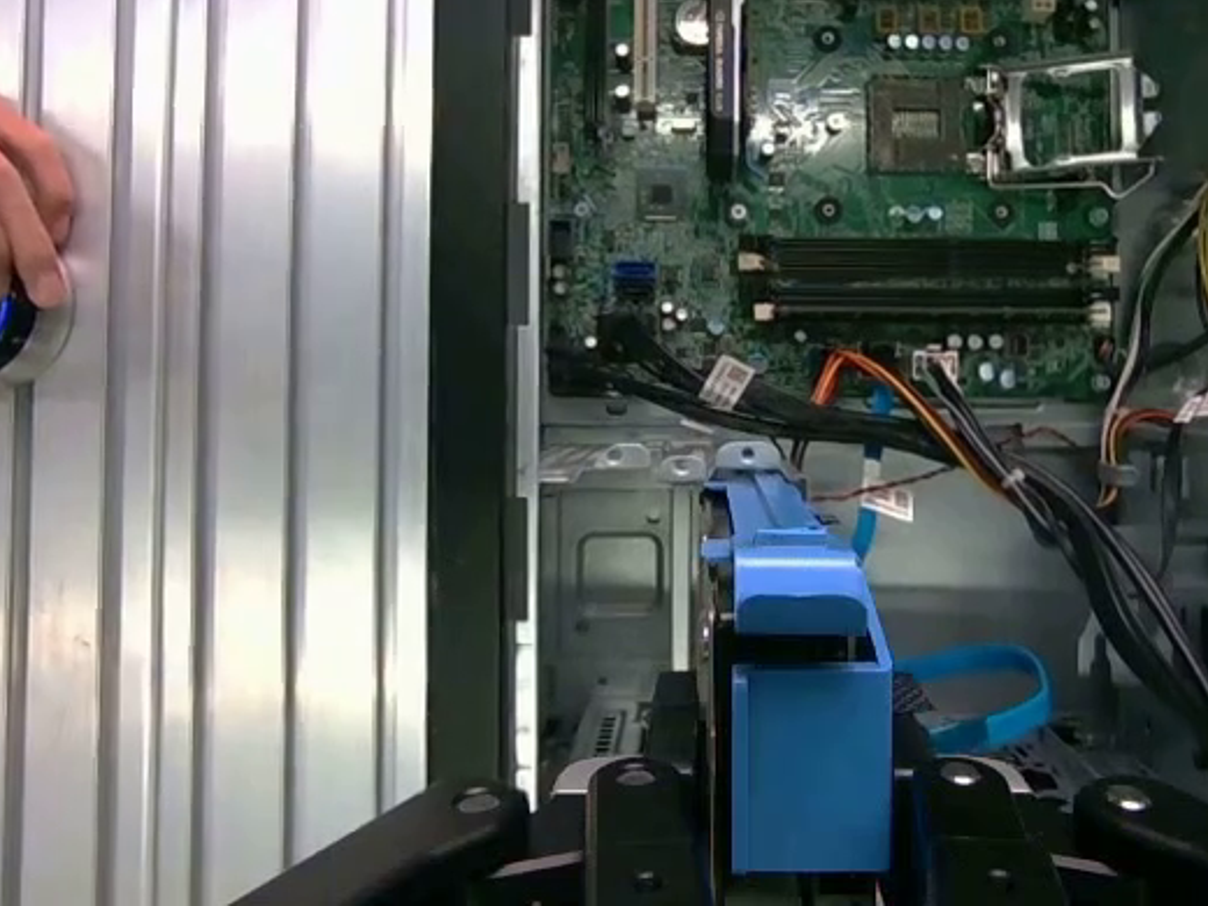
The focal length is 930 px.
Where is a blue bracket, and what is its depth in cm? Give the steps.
Position in the image: (811, 721)
Edges: (732, 678), (891, 664)
Size in the image = sqrt((891 - 732)^2 + (678 - 664)^2) = 160 px
Physical size ≈ 2.1 cm
Distance = focal length * physical size / size in the image = 930 * 2.1 / 160 = 12.2 cm
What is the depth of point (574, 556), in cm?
40.1
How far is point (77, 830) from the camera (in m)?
0.395
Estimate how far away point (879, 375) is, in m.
0.353
